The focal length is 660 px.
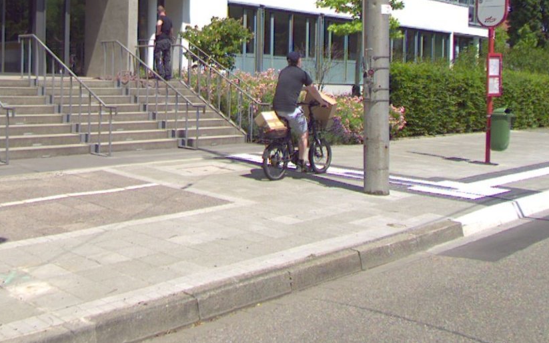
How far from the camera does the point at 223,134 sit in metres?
14.0

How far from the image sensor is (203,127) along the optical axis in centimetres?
1392

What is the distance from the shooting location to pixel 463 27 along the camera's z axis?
37720 millimetres

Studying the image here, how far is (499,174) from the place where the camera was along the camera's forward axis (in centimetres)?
1097

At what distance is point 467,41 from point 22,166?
34660mm

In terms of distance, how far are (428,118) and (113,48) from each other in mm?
8367

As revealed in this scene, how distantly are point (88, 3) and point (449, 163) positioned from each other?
10.6 m

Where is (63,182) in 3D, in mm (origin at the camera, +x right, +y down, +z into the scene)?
(-2720, 170, 8330)

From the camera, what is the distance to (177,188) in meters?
8.40

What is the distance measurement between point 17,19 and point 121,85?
20.1 ft

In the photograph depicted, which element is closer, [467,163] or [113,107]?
[113,107]

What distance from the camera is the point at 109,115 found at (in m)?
12.7

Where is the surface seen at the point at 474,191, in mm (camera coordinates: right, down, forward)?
(2494, 210, 9242)

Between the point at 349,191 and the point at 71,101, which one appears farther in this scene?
the point at 71,101

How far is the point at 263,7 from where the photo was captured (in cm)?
2482

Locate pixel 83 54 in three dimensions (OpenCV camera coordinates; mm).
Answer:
(-5457, -3174, 18206)

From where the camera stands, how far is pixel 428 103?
17.9 m

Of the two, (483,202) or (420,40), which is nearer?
(483,202)

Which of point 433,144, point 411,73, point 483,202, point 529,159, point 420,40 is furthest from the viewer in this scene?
point 420,40

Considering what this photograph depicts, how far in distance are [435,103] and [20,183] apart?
41.3ft

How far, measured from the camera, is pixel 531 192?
948 centimetres

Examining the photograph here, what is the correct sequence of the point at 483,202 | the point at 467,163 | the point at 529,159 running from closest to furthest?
the point at 483,202, the point at 467,163, the point at 529,159

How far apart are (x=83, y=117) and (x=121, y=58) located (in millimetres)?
5115
